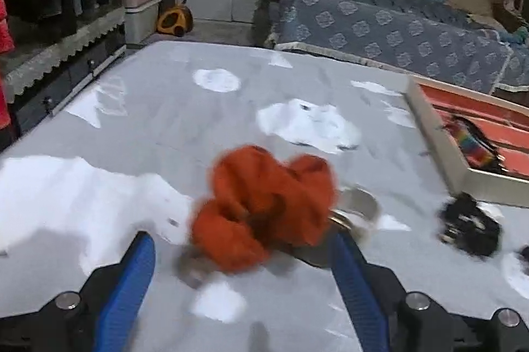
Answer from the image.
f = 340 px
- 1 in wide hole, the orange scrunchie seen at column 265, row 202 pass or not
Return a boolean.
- false
